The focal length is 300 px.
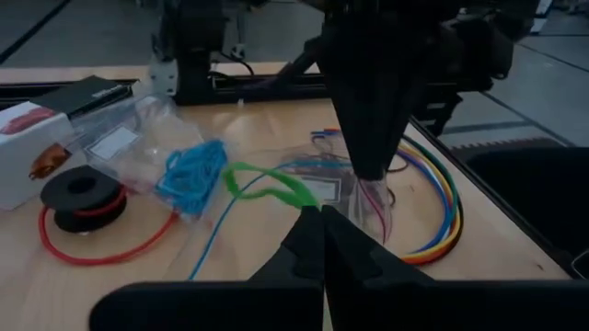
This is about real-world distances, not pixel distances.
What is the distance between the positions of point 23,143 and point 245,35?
2.85m

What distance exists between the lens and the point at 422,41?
0.14 meters

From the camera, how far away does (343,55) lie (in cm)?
14.9

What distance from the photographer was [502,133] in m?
2.06

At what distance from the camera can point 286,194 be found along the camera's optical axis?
0.36 m

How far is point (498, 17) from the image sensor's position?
55.9 cm

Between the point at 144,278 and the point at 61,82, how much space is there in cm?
43.0

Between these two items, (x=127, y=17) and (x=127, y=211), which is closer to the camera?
(x=127, y=211)

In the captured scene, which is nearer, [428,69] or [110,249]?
[428,69]

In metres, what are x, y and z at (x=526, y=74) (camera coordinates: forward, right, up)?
(3.011, 2.353, 0.952)

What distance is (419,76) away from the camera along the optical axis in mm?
153

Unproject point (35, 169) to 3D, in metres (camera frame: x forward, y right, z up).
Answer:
(0.316, -0.280, -0.002)

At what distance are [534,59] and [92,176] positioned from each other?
448.7cm

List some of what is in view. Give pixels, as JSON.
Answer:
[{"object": "blue bands", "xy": [194, 173]}]

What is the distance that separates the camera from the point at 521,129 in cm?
213.6

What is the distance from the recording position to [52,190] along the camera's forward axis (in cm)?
29.0

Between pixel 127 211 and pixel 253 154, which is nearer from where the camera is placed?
pixel 127 211

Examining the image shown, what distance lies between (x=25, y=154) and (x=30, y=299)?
5.80 inches
